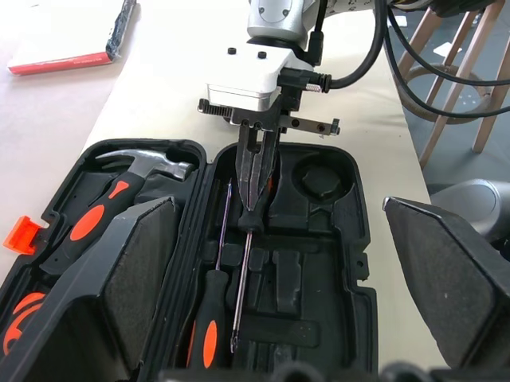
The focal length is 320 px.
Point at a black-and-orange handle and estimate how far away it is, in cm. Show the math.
Pixel: (91, 226)
Opposite edges: (48, 274), (138, 175)
Span in pixels = sqrt((138 - 48)^2 + (274 - 175)^2) = 134 px
Real span ≈ 10.6 cm
Distance = focal length * real span / span in pixels = 320 * 10.6 / 134 = 25.3 cm
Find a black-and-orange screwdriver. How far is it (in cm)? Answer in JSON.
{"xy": [208, 344], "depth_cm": 21.1}
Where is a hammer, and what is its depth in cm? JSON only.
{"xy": [149, 162], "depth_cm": 29.9}
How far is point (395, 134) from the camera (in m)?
0.332
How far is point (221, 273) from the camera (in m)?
0.240
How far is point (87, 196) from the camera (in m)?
0.287
